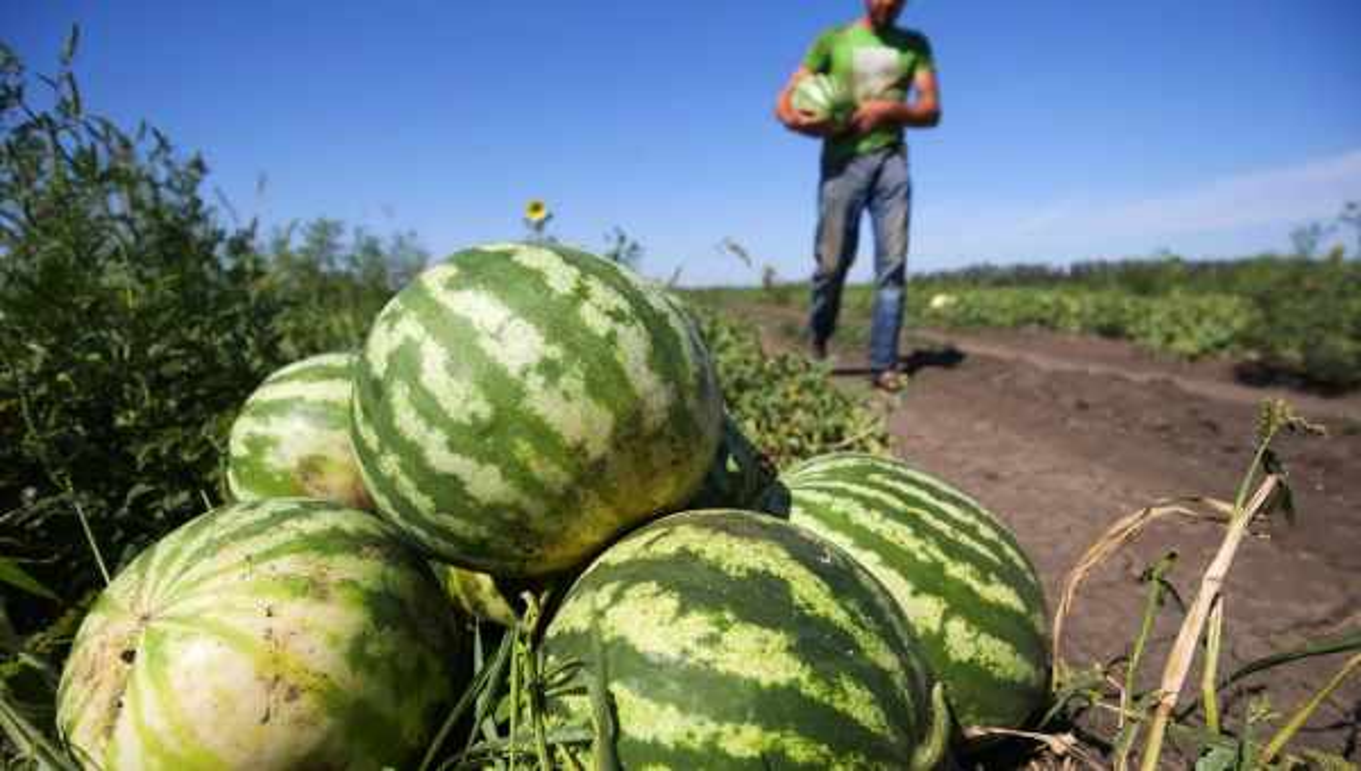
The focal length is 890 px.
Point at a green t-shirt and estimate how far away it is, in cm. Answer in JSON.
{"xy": [869, 75], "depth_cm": 405.7}
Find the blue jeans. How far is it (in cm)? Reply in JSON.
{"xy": [844, 236], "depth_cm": 411.8}
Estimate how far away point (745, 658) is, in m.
1.228
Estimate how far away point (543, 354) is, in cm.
135.5
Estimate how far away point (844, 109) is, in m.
4.070
